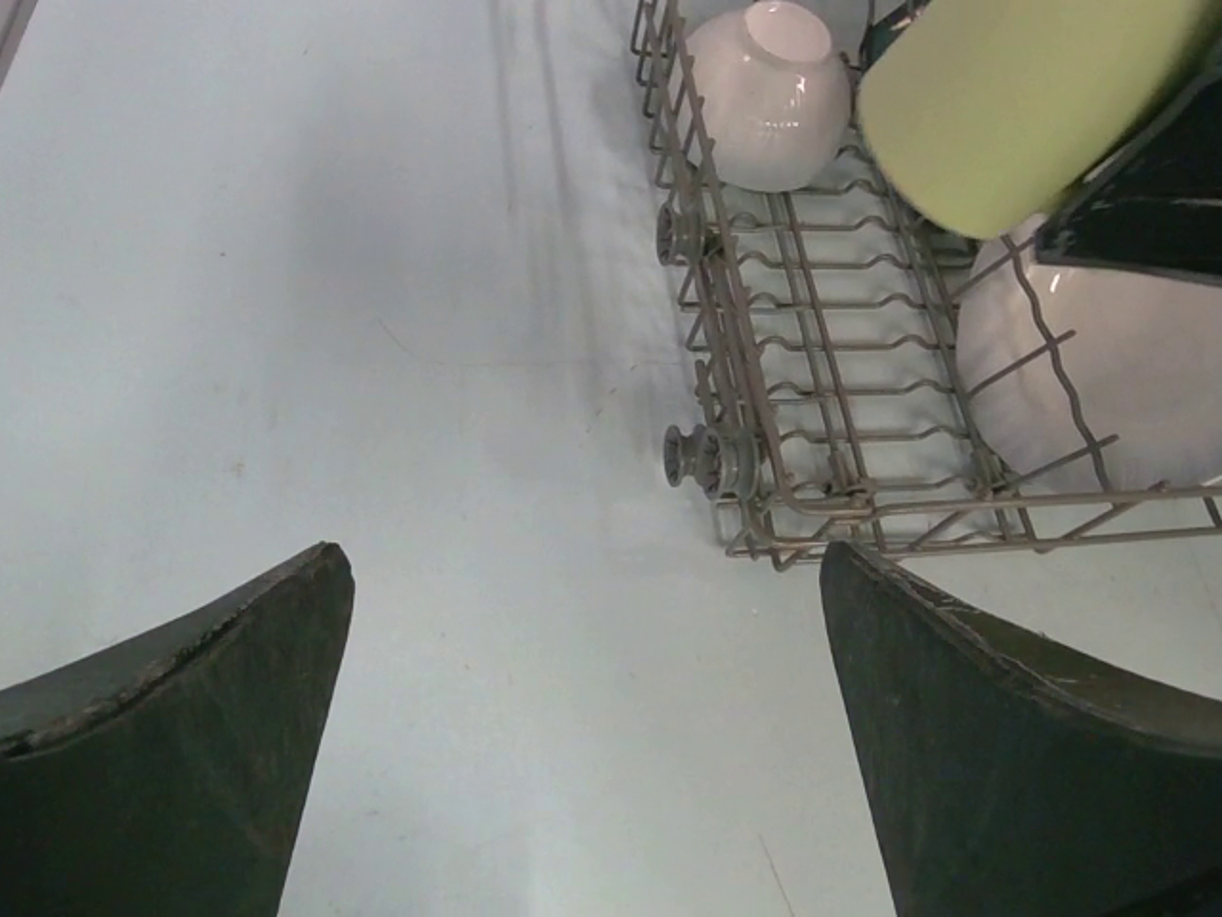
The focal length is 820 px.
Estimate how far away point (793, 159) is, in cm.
47.6
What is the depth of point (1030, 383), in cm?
42.2
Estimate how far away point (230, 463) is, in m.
0.395
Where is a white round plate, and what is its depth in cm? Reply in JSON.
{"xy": [1169, 373], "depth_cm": 37.4}
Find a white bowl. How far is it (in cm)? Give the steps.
Location: (766, 90)
Edges: (701, 114), (846, 77)
Size in pixels = sqrt((846 - 701)**2 + (114 - 77)**2) = 150 px
True size ~ 8.8 cm
Depth = focal length * true size / size in pixels = 820 * 8.8 / 150 = 48.1 cm
